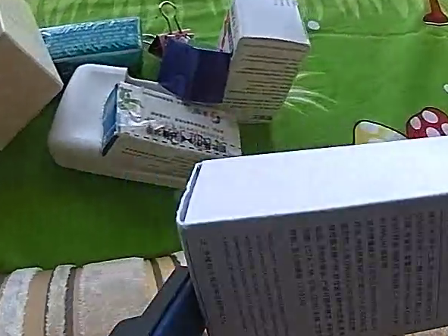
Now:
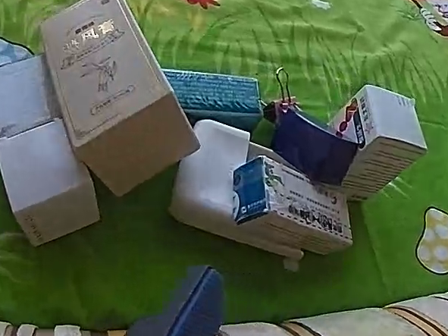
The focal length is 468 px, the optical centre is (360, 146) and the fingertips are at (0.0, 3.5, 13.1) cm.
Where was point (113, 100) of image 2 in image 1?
out of view
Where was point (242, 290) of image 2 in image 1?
[124, 227]
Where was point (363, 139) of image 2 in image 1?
[232, 47]
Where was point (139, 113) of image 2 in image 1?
out of view
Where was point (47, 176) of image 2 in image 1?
out of view
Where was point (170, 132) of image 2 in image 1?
[22, 73]
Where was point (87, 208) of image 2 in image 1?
out of view
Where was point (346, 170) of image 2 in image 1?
[224, 85]
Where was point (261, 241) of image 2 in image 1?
[142, 174]
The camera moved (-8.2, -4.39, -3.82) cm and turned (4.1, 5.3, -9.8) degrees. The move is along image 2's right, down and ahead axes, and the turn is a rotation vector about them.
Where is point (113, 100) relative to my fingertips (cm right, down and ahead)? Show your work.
In image 1: out of view, so can't triangulate
Depth by eye ~ 18.2 cm
Right of the camera ~ -10.7 cm
Down from the camera ~ -2.0 cm
From the fingertips = (right, down, depth) - fingertips = (-10.7, -2.0, 18.2) - (0.0, 3.5, 13.1) = (-10.7, -5.5, 5.1) cm
Between the fingers? no
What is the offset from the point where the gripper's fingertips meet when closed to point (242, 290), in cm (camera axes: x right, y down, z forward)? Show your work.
In image 1: (124, 227)
Lens distortion: too large to triangulate
Depth by eye ~ 24.3 cm
Right of the camera ~ -6.5 cm
Down from the camera ~ 7.9 cm
From the fingertips = (right, down, depth) - fingertips = (-6.5, 7.9, 24.3) - (0.0, 3.5, 13.1) = (-6.5, 4.4, 11.2) cm
Between the fingers? no
